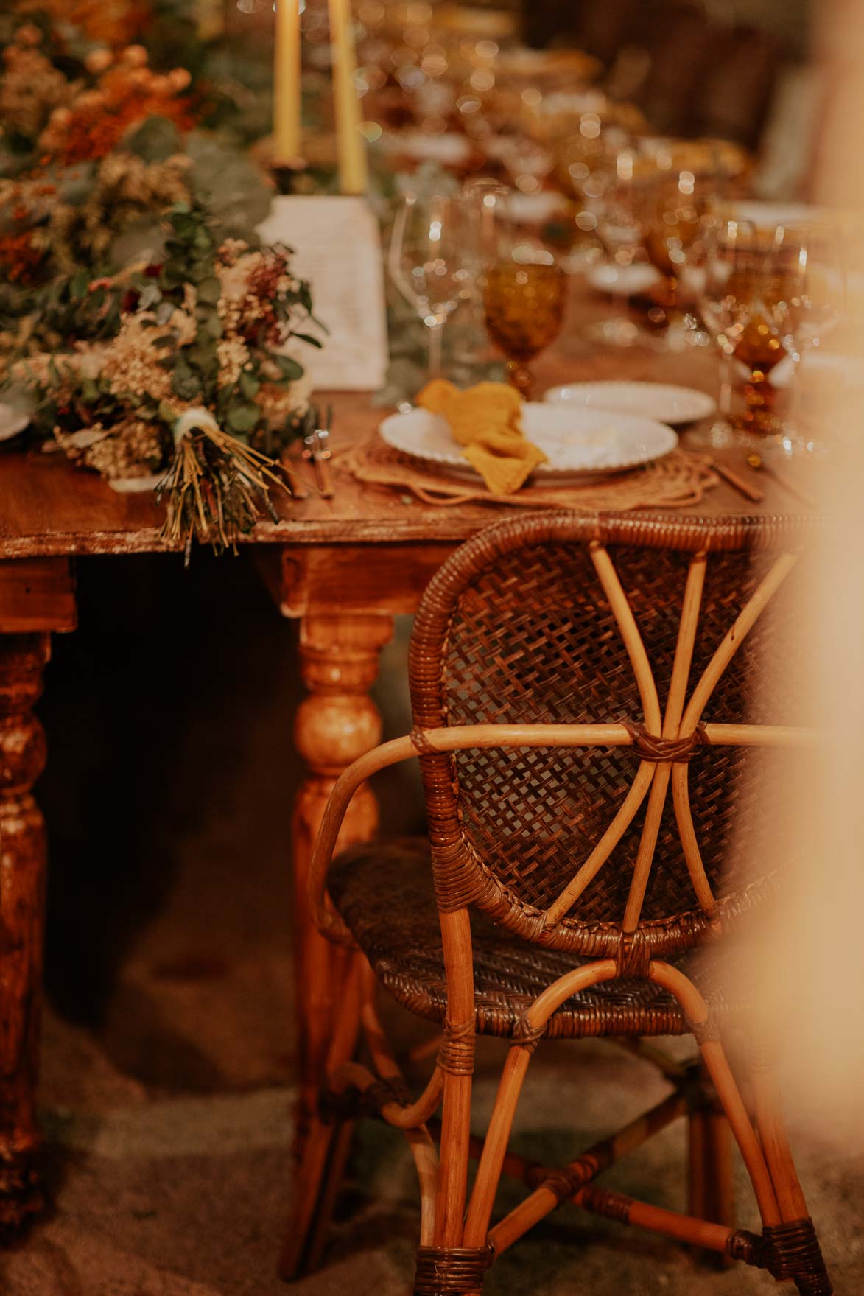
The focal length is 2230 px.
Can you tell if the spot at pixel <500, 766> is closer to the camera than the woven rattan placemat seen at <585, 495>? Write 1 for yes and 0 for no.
1
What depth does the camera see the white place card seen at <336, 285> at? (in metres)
2.37
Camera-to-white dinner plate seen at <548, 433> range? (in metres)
2.11
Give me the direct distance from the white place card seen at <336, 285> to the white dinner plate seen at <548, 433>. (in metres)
0.38
